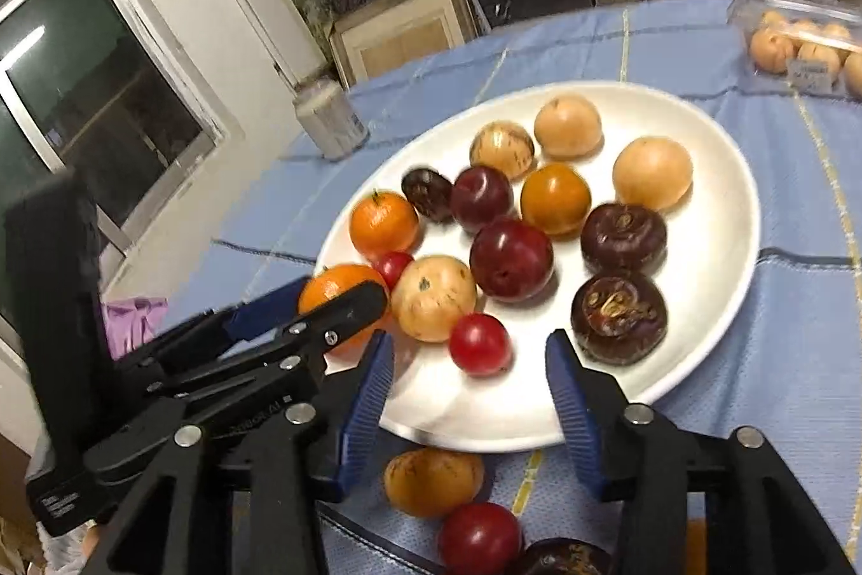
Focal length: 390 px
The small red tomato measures 3 cm across.
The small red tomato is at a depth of 16 cm.
